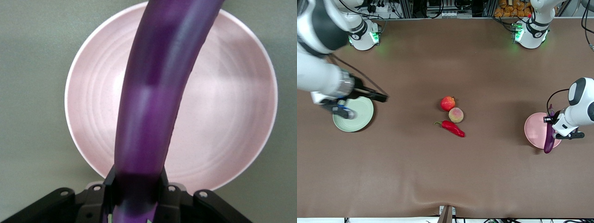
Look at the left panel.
Find the distance between the plate at (222, 121) and the camera.
[1] 59 millimetres
[2] 188 millimetres
[3] 33 millimetres
[4] 105 millimetres
2

Estimate the distance that separates point (84, 138) and the plate at (222, 121).
[1] 246 millimetres
[2] 88 millimetres
[3] 53 millimetres
[4] 147 millimetres
4

From this vantage point, how far off is the eggplant at (153, 93)?
[1] 102 millimetres
[2] 214 millimetres
1

Work out whether point (177, 41) or point (117, 179) is the more distant one.
[1] point (117, 179)
[2] point (177, 41)
1

Depth comparison between point (69, 175) and point (84, 138): which is farther?
[1] point (69, 175)
[2] point (84, 138)
1

